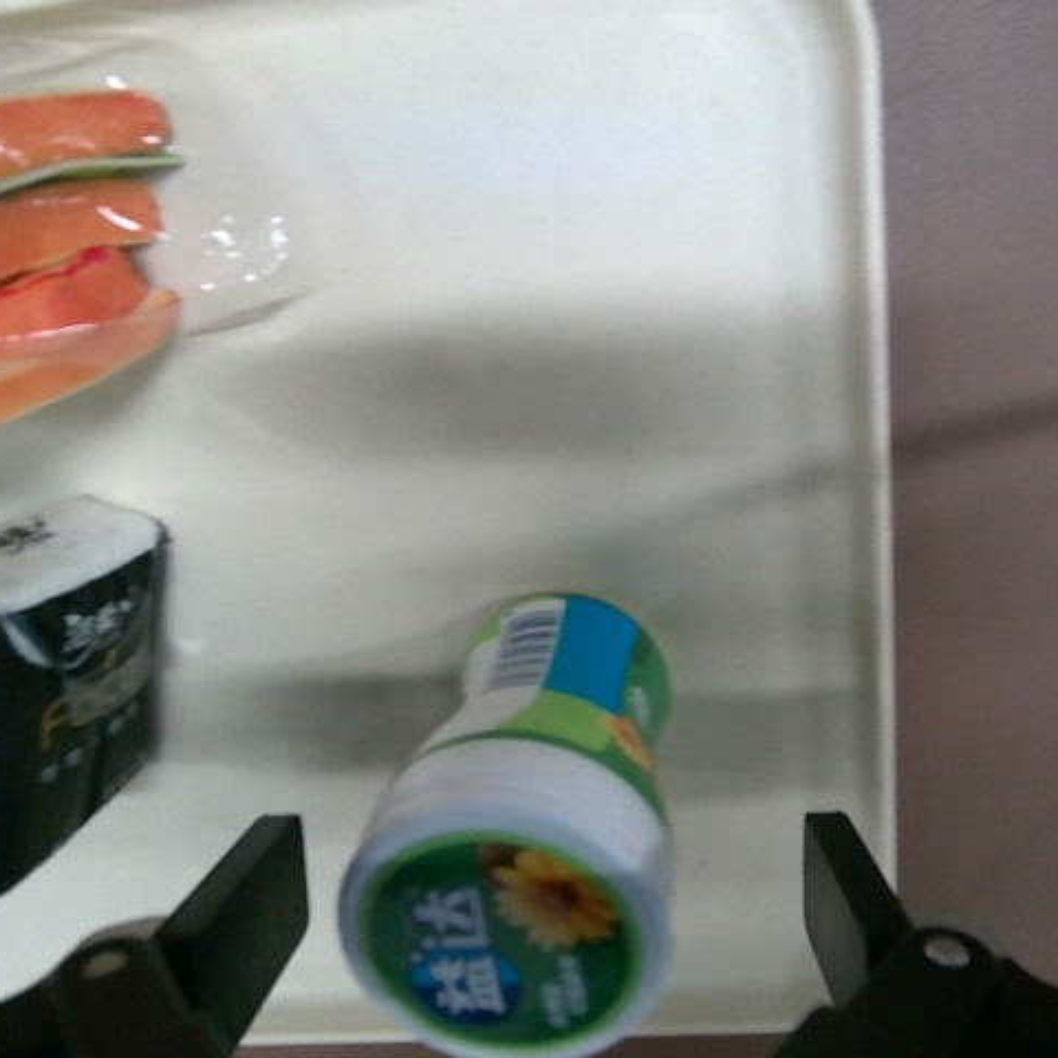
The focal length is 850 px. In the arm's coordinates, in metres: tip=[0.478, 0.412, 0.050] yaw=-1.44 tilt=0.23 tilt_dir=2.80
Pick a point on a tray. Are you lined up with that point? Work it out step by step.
Tray: at (569, 351)
Where the gripper would land: (562, 822)
Offset right in the image ≈ -0.005 m
Offset up in the image ≈ 0.077 m
Image right, in the arm's axes = (cos(yaw), sin(yaw)) = (cos(-1.44), sin(-1.44)) = (0.130, -0.991)
Image up, in the arm's axes = (-sin(yaw), cos(yaw)) = (0.991, 0.130)
Move = offset right × image right + offset up × image up = -0.005 × (0.130, -0.991) + 0.077 × (0.991, 0.130) = (0.076, 0.015) m
New position = tip + move = (0.478, 0.412) + (0.076, 0.015) = (0.554, 0.427) m
Distance to move = √(0.076² + 0.015²) = 0.077 m
Lined up (within 0.02 m)? 0.077 ≥ 0.02, so no
